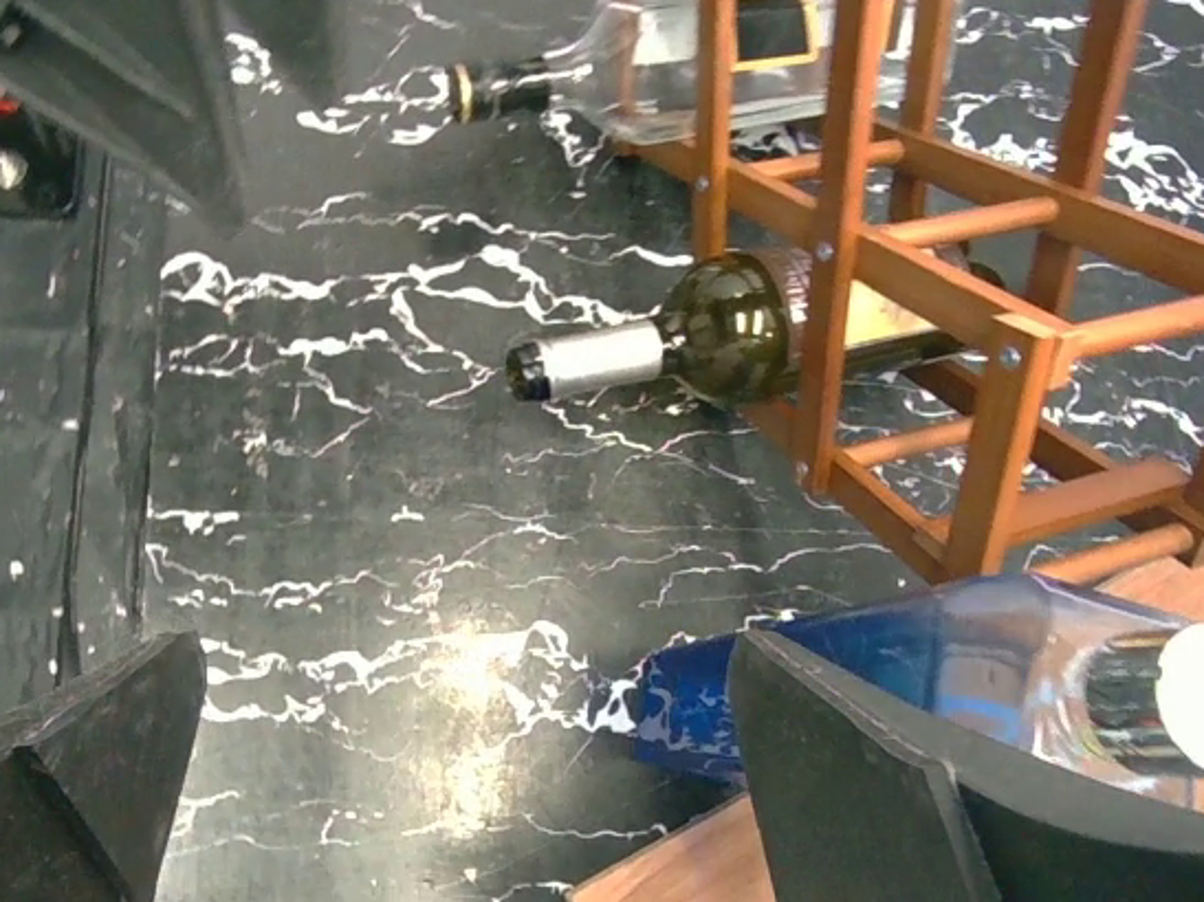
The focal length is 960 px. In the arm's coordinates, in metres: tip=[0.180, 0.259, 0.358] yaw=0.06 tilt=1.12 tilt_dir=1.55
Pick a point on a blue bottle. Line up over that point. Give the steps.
Blue bottle: pixel (1145, 696)
Where the gripper would land: (347, 727)
Offset right in the picture ≈ 0.156 m
Offset up in the picture ≈ -0.005 m (as if seen from straight overhead; perspective puts the point's pixel above the landing spot)
Picture right, in the arm's axes = (cos(yaw), sin(yaw)) = (cos(0.06), sin(0.06)) = (0.998, 0.060)
Picture up, in the arm's axes = (-sin(yaw), cos(yaw)) = (-0.060, 0.998)
Move = offset right * picture right + offset up * picture up = 0.156 * (0.998, 0.060) + (-0.005) * (-0.060, 0.998) = (0.156, 0.004) m
New position = tip + move = (0.180, 0.259) + (0.156, 0.004) = (0.336, 0.263) m
Length of the move = sqrt(0.156^2 + 0.004^2) = 0.156 m
Already lined up (within 0.02 m)? 0.156 >= 0.02, so no
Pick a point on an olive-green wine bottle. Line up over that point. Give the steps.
Olive-green wine bottle: pixel (725, 333)
Where the gripper would land: (347, 727)
Offset right in the picture ≈ 0.164 m
Offset up in the picture ≈ 0.175 m
Picture right, in the arm's axes = (cos(yaw), sin(yaw)) = (cos(0.06), sin(0.06)) = (0.998, 0.060)
Picture up, in the arm's axes = (-sin(yaw), cos(yaw)) = (-0.060, 0.998)
Move = offset right * picture right + offset up * picture up = 0.164 * (0.998, 0.060) + 0.175 * (-0.060, 0.998) = (0.153, 0.184) m
New position = tip + move = (0.180, 0.259) + (0.153, 0.184) = (0.333, 0.443) m
Length of the move = sqrt(0.153^2 + 0.184^2) = 0.239 m
Already lined up (within 0.02 m)? 0.239 >= 0.02, so no
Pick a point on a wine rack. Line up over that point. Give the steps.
Wine rack: pixel (1178, 504)
Where the gripper would land: (347, 727)
Offset right in the picture ≈ 0.333 m
Offset up in the picture ≈ 0.083 m
Picture right, in the arm's axes = (cos(yaw), sin(yaw)) = (cos(0.06), sin(0.06)) = (0.998, 0.060)
Picture up, in the arm's axes = (-sin(yaw), cos(yaw)) = (-0.060, 0.998)
Move = offset right * picture right + offset up * picture up = 0.333 * (0.998, 0.060) + 0.083 * (-0.060, 0.998) = (0.327, 0.103) m
New position = tip + move = (0.180, 0.259) + (0.327, 0.103) = (0.507, 0.362) m
Length of the move = sqrt(0.327^2 + 0.103^2) = 0.343 m
Already lined up (within 0.02 m)? 0.343 >= 0.02, so no
